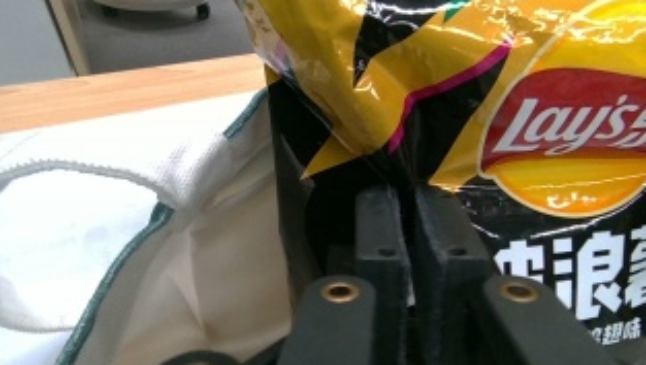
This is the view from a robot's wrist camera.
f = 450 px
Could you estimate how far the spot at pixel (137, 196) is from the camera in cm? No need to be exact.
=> 28
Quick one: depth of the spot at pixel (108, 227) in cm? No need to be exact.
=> 26
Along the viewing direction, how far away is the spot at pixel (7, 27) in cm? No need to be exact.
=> 117
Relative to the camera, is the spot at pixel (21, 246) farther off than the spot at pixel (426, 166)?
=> Yep
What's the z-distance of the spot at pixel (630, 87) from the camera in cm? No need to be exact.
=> 9
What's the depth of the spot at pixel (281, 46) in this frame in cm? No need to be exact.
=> 10
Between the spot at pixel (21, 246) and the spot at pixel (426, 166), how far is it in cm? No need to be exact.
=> 23
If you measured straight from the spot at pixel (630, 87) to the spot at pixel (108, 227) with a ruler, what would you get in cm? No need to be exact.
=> 25
